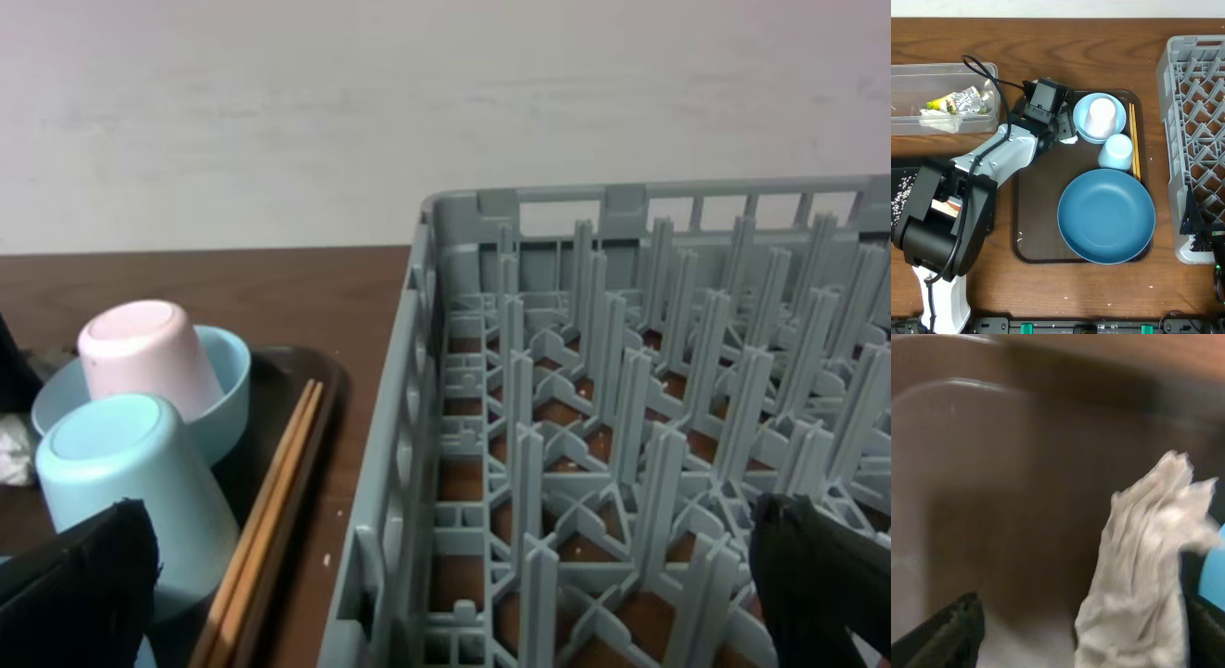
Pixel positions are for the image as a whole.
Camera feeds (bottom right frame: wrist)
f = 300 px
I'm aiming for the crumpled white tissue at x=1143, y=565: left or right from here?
right
